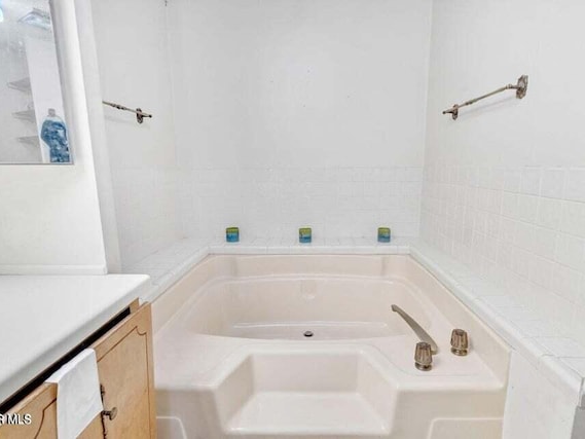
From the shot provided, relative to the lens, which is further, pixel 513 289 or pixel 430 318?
pixel 430 318

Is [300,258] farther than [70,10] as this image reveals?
Yes

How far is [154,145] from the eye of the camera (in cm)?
185

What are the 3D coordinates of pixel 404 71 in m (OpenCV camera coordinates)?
(0.71, -0.94, 1.99)

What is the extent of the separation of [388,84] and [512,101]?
100cm

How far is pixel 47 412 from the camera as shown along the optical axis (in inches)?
20.5

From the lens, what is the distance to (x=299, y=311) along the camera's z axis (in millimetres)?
1917

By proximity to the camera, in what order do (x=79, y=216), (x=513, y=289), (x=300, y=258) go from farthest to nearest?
(x=300, y=258), (x=513, y=289), (x=79, y=216)

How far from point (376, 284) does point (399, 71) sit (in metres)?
1.34

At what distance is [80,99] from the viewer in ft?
2.89

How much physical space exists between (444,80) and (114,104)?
1.67 metres

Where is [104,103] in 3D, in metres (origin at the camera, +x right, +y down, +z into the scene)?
(-0.77, -0.48, 1.35)

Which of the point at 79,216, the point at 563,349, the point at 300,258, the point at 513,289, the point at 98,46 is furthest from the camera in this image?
the point at 300,258

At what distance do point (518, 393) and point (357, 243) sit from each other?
124 cm

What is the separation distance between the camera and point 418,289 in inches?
64.6

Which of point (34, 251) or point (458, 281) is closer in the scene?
point (34, 251)

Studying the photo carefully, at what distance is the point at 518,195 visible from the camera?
109 centimetres

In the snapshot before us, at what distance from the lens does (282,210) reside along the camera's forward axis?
217 cm

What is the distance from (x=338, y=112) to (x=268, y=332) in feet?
4.70

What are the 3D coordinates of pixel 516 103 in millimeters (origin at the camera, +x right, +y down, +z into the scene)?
(800, -414, 1104)

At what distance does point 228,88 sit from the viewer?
2.08 meters

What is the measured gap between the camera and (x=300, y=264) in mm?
1936

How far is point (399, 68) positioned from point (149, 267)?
1.85m
